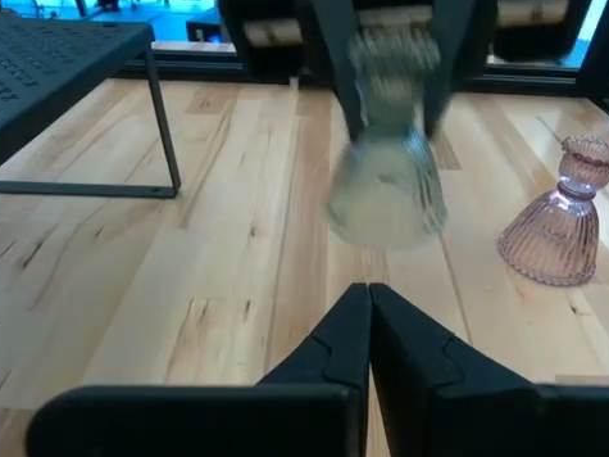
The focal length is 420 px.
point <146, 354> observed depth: 252 mm
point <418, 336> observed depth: 73 mm
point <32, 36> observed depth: 267 mm
